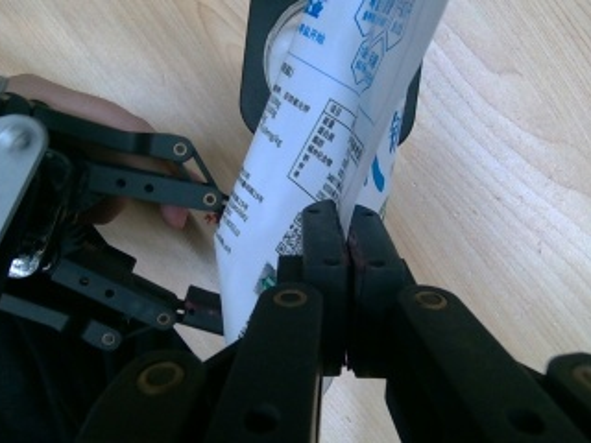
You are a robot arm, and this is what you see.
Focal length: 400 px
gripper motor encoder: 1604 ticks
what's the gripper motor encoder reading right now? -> the gripper motor encoder reads 1604 ticks.
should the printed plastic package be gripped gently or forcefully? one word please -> gently
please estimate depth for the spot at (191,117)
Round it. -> Maybe 25 centimetres.
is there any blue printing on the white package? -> yes, there's blue printing on it.
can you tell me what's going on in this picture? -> a white plastic package with blue and black printing is above a light wood-grain surface, with black gripper jaws right by it. another black gripper reaches in from the left, and part of a person's hand shows behind it. a dark object with a round, pale-rimmed part is partly hidden behind the package.
